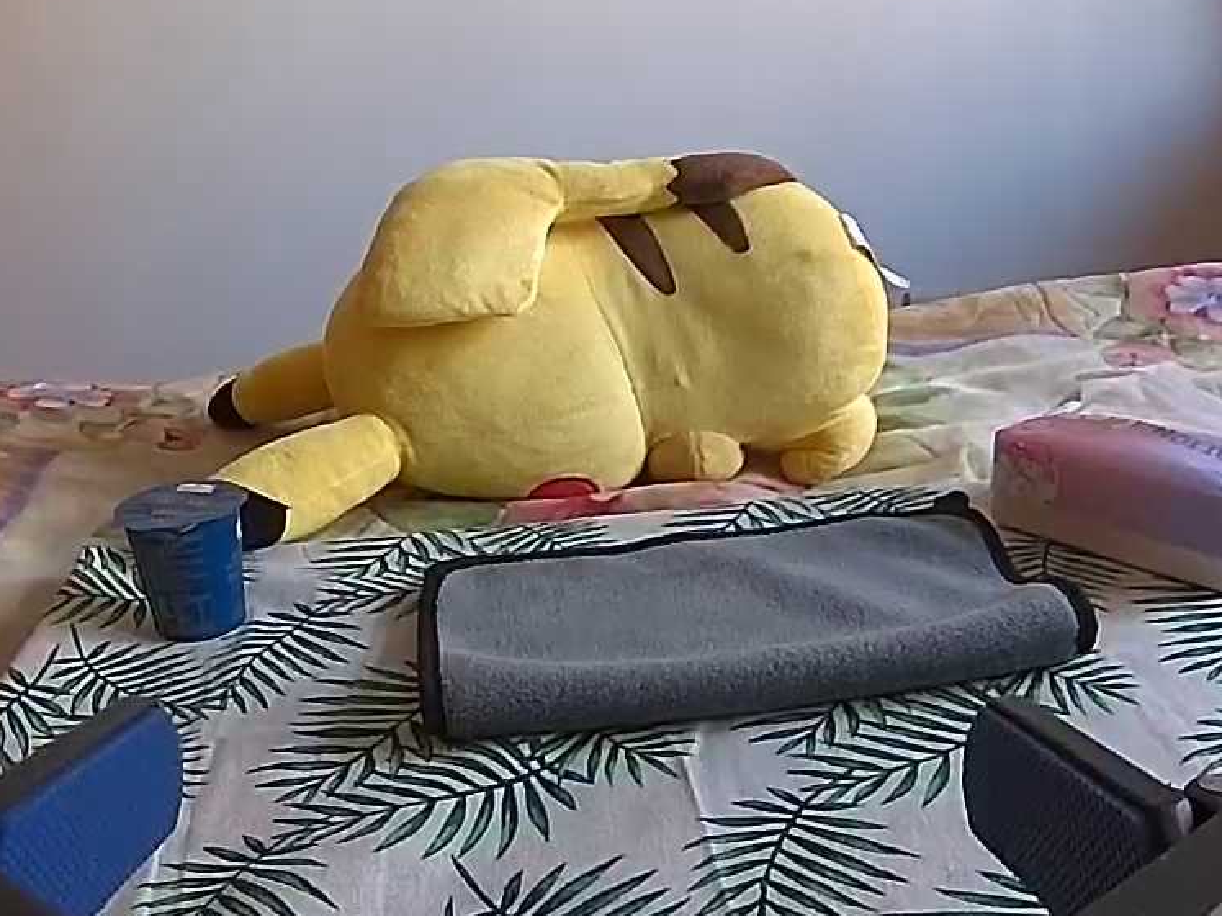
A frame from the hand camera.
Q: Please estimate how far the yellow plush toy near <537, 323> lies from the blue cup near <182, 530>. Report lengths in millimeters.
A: 282 millimeters
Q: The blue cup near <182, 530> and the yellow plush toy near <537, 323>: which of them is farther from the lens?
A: The yellow plush toy
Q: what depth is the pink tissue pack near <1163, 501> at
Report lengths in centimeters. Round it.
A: 55 centimeters
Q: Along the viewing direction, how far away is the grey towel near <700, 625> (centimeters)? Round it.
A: 54 centimeters
